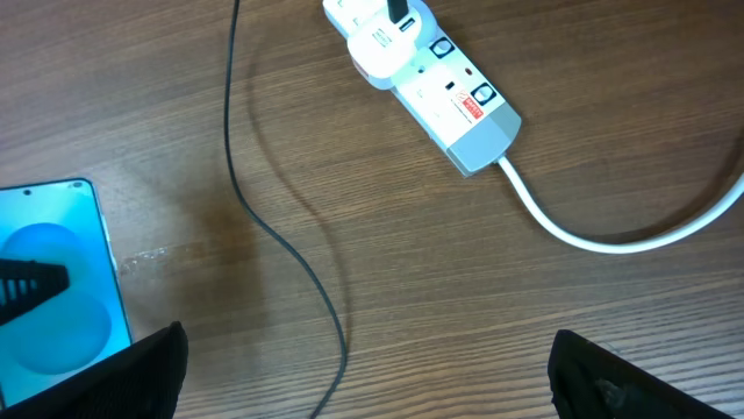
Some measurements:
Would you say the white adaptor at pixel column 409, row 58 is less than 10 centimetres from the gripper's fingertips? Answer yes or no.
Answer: no
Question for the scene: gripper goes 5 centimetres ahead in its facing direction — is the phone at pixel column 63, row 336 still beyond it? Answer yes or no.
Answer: yes
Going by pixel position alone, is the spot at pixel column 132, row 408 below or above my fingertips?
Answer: below
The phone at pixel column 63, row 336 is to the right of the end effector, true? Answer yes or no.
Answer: no
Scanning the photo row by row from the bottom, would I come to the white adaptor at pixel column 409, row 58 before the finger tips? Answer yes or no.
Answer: no
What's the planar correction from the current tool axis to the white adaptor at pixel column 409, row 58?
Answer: 3.1 centimetres right, 5.5 centimetres up
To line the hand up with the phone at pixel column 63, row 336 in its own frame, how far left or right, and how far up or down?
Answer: 19.4 centimetres left, 10.1 centimetres down
